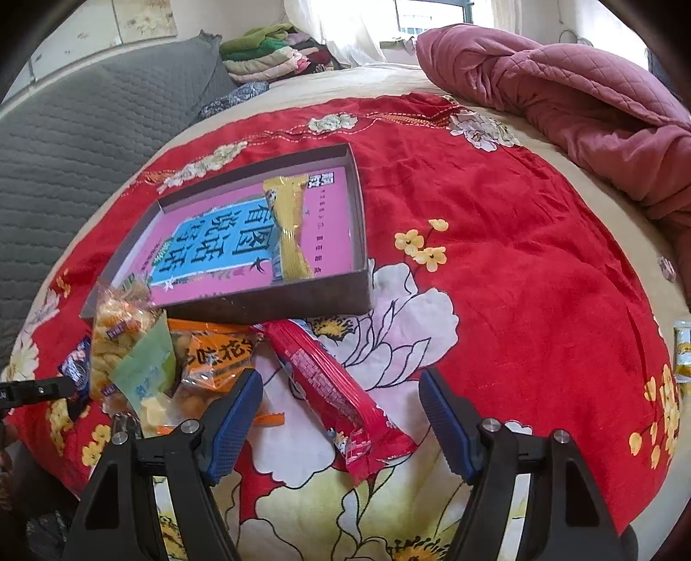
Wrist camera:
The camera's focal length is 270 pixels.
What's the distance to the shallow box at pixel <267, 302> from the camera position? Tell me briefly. 161 mm or so.
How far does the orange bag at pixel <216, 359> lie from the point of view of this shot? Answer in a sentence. It's roughly 130 mm from the lens.
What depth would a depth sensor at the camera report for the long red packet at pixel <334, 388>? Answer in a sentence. That's 115 mm.
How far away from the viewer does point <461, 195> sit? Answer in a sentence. Its depth is about 225 mm.
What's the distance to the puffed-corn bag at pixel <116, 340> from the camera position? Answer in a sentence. The depth is 131 mm.
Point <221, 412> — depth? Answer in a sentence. I'd say 81 mm.
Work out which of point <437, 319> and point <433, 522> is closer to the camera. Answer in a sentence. That would be point <433, 522>.
